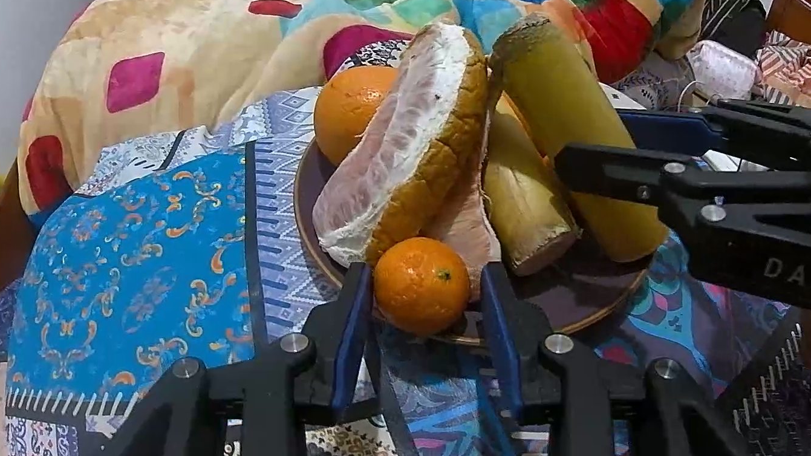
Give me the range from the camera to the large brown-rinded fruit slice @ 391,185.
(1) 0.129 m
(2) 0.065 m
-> 1
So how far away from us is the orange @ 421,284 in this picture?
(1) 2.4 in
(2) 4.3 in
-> 2
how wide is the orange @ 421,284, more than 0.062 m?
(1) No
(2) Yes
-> 1
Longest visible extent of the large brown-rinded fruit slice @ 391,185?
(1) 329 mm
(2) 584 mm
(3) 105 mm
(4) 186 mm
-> 3
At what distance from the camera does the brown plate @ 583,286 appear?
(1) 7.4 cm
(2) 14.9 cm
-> 2
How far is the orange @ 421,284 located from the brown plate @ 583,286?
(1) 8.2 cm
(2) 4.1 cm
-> 1
